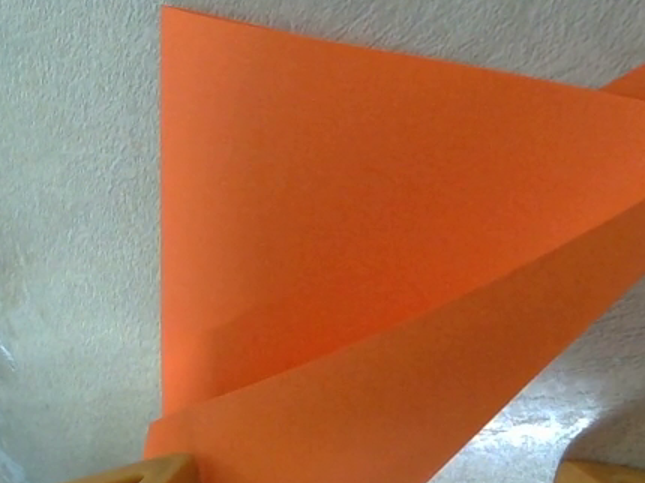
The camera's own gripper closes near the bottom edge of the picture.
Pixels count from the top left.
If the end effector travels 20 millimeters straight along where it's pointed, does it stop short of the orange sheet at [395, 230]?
no
